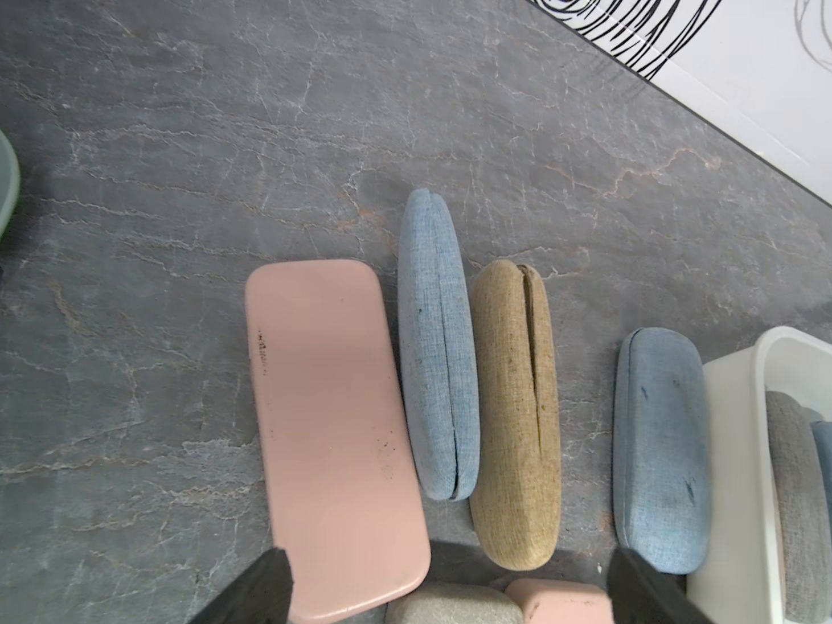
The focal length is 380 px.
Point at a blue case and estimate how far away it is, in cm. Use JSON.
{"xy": [662, 425], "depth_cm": 26.5}
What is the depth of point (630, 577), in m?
0.085
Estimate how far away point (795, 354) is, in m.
0.295
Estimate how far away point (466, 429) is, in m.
0.180
